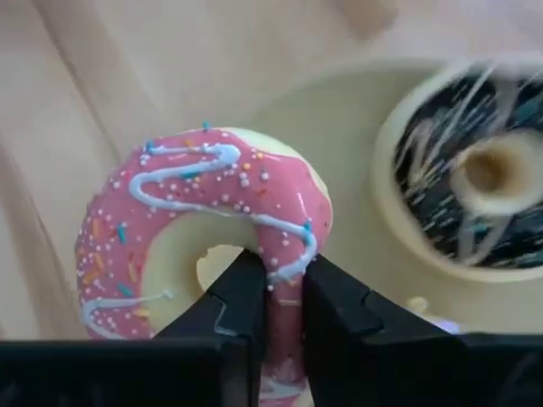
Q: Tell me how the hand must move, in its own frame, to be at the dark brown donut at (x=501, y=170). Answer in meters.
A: Right: 0.079 meters, then up: 0.020 meters, then forward: 0.029 meters.
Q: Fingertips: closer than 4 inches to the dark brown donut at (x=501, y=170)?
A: Yes.
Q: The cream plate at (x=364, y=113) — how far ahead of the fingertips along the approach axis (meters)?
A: About 0.078 meters.
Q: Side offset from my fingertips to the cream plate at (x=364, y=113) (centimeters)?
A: Right: 4.3 centimeters.
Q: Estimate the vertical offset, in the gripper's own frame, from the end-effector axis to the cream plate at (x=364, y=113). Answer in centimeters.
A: Up: 3.4 centimeters.
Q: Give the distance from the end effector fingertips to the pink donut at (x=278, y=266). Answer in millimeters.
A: About 25 millimeters.
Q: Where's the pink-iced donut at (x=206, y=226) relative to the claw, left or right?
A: Left.
